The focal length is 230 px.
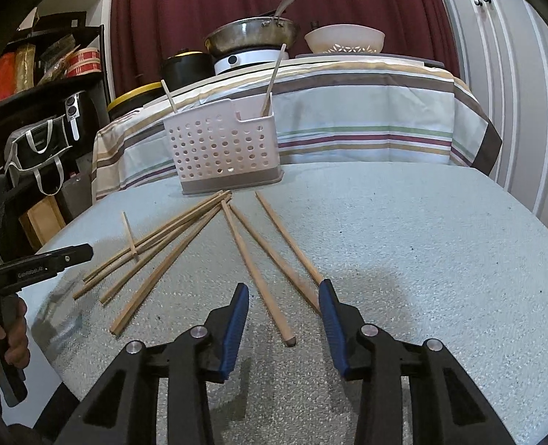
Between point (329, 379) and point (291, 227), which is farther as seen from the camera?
point (291, 227)

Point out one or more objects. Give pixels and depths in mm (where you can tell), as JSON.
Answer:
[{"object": "bowl", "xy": [345, 38]}, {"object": "holder", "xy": [222, 148], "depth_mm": 330}, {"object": "striped cloth", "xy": [372, 107], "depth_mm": 411}, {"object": "burner", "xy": [247, 60], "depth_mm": 525}]

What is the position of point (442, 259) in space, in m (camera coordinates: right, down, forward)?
(0.138, 0.029, 0.144)

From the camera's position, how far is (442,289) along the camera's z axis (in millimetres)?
120

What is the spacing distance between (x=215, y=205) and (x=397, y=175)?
278 millimetres

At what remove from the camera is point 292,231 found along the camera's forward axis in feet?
0.71

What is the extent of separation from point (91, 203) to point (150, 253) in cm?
85.2

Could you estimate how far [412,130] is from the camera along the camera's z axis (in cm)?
39.6

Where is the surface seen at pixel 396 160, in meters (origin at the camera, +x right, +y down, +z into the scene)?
(0.280, -0.148, 0.448)

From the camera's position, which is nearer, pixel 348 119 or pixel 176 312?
pixel 176 312

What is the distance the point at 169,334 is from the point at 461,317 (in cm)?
19.8

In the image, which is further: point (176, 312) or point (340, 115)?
point (340, 115)

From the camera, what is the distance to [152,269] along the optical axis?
0.20 metres

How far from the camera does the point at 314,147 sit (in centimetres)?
49.3

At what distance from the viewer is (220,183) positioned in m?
0.36

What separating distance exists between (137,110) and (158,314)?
0.81 meters

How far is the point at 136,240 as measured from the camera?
0.854 ft

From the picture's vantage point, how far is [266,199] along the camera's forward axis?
0.962 ft
